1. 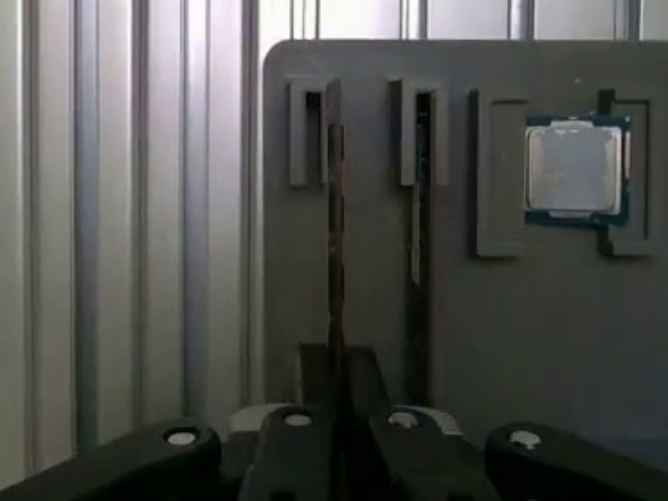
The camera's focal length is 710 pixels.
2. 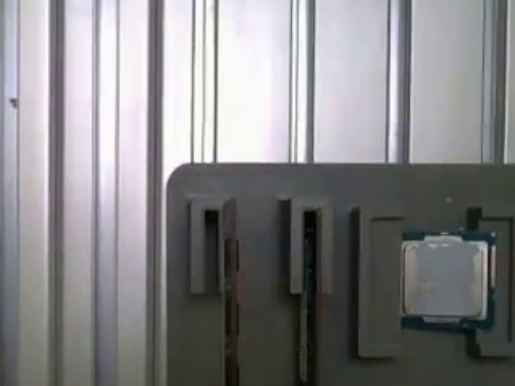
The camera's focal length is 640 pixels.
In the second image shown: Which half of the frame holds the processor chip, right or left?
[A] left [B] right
B
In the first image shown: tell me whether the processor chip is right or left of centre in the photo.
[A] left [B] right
B
